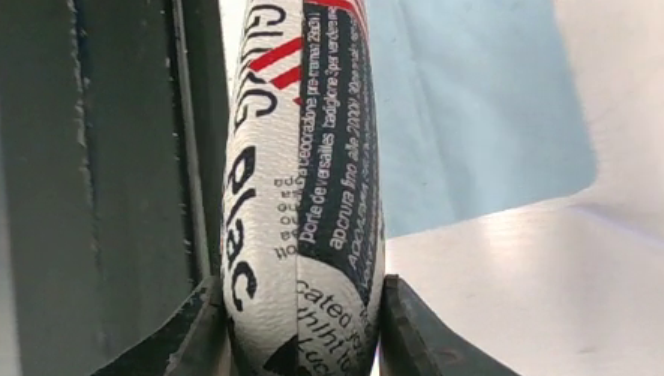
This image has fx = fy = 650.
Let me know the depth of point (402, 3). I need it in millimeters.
It's roughly 328 millimeters from the lens.
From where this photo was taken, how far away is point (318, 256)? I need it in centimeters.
Somewhere near 11.4 centimeters.
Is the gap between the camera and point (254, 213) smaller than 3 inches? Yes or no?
no
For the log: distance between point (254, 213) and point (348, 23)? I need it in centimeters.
roughly 4.6 centimeters
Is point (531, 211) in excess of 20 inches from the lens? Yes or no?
no
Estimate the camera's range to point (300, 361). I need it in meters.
Close to 0.114 meters.
